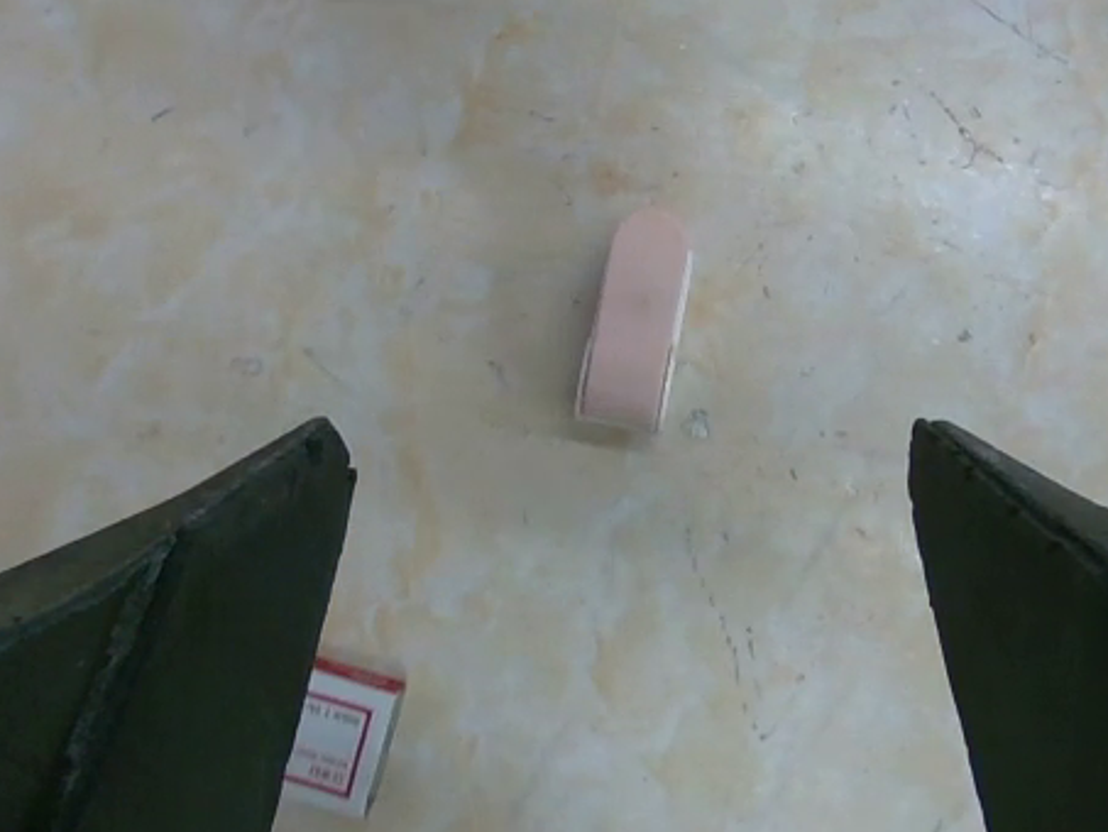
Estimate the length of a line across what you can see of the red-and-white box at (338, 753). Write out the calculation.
True size ≈ 4.0 cm
Endpoints: (324, 806), (361, 669)
Apparent size = sqrt((361 - 324)^2 + (806 - 669)^2) = 142 px
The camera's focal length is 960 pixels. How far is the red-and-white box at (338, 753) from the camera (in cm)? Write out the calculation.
Distance from the camera = focal length * true size / apparent size = 960 * 4.0 / 142 = 27.0 cm
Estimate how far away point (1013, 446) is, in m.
0.300
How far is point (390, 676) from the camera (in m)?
0.295
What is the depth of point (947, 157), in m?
0.311
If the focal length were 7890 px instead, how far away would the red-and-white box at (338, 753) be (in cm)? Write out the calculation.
Distance from the camera = focal length * true size / apparent size = 7890 * 4.0 / 142 = 222.3 cm
